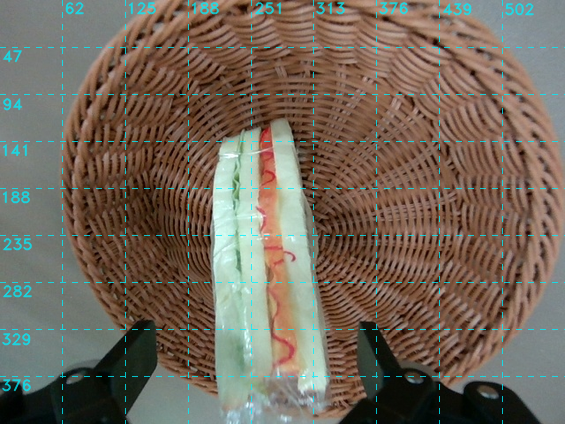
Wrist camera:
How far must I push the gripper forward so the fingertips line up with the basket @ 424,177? Approx. 6.7 centimeters
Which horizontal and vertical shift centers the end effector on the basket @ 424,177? 10.2 centimeters to the right / 6.7 centimeters up
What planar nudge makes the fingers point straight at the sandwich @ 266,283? 0.3 centimeters to the right / 2.1 centimeters up
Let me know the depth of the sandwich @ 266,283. Approx. 16.1 centimeters
